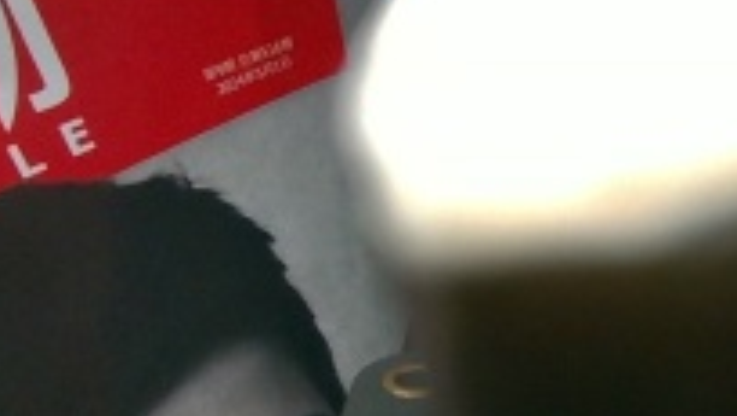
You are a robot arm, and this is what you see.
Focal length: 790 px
How far does the camera sit from the spot at column 146, row 110?
[A] 154 mm
[B] 89 mm
[A]
How far does the camera sit from the spot at column 153, row 323?
[A] 155 mm
[B] 309 mm
[A]
How far does the camera sit from the spot at column 319, row 374?
[A] 92 mm
[B] 129 mm
[C] 180 mm
[C]
How far does the camera sit from the spot at column 348, row 74?
[A] 383 mm
[B] 181 mm
[B]
How far does the camera sit from the spot at column 348, row 139?
[A] 125 mm
[B] 184 mm
[B]
